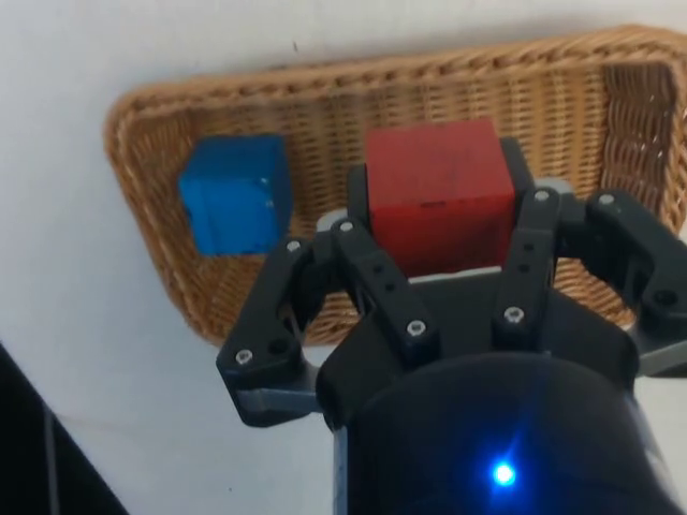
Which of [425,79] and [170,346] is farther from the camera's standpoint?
[170,346]

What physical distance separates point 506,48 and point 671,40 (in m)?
0.072

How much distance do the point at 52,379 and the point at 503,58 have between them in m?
0.446

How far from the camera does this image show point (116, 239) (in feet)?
1.489

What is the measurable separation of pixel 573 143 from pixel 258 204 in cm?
18.9

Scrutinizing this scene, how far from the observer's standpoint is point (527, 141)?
0.386 m

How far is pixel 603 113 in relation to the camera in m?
0.375

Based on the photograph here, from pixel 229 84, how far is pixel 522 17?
6.38 inches

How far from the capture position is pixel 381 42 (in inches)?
14.23

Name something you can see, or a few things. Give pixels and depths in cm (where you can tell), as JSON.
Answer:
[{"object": "basket", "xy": [451, 96], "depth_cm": 36.9}, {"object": "red block", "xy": [438, 193]}]

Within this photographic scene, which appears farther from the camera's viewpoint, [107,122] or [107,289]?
[107,289]

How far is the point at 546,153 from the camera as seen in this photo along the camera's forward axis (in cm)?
39.2

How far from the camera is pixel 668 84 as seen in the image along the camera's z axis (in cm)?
31.2

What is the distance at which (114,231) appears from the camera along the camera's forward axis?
1.473 feet

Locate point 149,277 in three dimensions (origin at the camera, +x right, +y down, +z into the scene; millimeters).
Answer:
(-142, 6, 475)

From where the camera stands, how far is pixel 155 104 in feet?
1.039

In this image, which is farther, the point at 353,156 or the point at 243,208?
the point at 353,156

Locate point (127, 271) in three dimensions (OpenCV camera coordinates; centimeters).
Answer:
(-15.7, 0.2, 47.2)
